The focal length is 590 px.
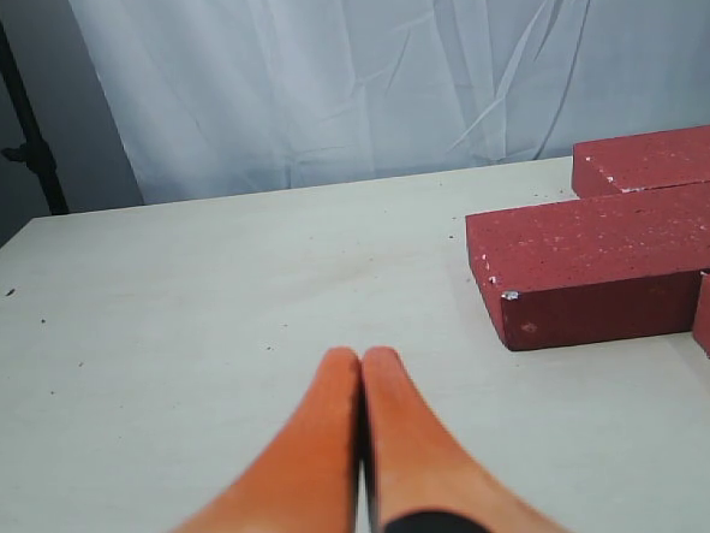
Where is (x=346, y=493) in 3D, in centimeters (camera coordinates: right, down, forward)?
(-0.1, 2.7, 7.1)

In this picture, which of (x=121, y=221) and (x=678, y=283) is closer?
(x=678, y=283)

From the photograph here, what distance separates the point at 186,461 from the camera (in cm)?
36.1

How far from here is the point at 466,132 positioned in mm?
705

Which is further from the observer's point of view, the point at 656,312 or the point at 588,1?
the point at 588,1

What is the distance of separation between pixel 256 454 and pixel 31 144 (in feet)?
1.73

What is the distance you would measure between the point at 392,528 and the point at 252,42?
65.6cm

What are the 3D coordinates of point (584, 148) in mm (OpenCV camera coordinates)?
(220, -113, 567)

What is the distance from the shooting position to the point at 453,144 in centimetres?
71.2

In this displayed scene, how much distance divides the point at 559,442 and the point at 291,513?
0.31 m

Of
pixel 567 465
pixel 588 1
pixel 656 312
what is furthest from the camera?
pixel 588 1

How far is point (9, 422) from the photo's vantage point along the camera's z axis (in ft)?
1.35

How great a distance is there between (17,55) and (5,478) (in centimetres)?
49.8

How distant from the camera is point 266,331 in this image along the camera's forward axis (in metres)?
0.46

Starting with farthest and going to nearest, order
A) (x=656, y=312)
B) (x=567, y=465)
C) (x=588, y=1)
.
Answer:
1. (x=588, y=1)
2. (x=656, y=312)
3. (x=567, y=465)

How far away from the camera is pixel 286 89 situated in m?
0.68

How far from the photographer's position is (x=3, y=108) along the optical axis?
2.263 ft

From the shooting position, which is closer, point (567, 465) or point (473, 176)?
point (567, 465)

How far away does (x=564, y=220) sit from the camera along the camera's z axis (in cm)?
45.2

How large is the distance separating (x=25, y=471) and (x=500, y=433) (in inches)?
11.31

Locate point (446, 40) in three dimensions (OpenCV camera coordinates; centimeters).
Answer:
(10.1, -25.0, 64.5)

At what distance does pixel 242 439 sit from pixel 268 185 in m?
0.43

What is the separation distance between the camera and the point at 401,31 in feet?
2.10
